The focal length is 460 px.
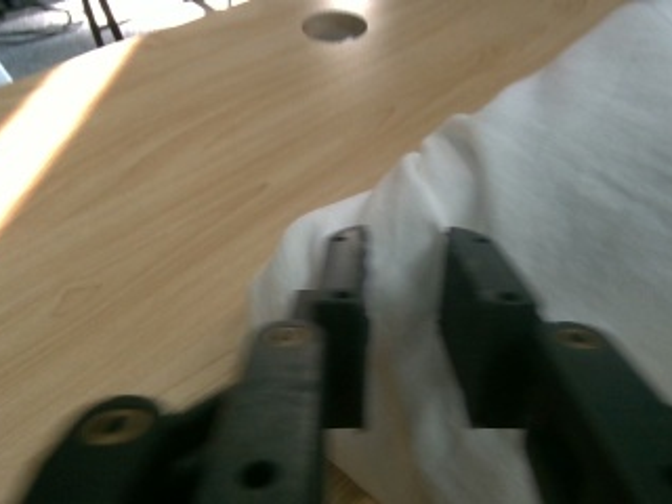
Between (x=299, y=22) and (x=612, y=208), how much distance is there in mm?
291

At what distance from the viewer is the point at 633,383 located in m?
0.059

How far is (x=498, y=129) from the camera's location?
0.173 metres

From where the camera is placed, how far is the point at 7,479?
0.527 ft

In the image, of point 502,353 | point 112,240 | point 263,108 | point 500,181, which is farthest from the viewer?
point 263,108

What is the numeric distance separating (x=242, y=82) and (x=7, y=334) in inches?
7.73

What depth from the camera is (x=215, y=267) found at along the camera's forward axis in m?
0.212

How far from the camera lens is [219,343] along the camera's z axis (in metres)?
0.189

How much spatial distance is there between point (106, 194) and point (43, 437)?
0.123 meters

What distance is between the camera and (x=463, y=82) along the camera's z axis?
29.7 cm

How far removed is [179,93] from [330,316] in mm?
265

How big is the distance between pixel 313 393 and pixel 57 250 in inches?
8.13

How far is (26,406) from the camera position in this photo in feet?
0.577

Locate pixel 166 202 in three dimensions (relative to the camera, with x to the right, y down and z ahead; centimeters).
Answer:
(-8.6, -2.5, 23.9)

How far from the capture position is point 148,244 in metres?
0.222

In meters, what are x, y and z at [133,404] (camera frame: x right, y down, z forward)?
(-0.029, 0.022, 0.066)

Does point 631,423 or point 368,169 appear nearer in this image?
point 631,423

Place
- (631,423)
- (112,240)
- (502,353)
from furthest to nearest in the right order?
(112,240), (502,353), (631,423)

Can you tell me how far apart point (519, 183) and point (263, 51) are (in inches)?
9.36

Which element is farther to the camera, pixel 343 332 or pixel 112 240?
pixel 112 240

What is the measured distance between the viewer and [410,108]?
282 millimetres

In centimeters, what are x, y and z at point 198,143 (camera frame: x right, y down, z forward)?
(-7.9, -6.2, 26.7)

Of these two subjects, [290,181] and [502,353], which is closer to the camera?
[502,353]
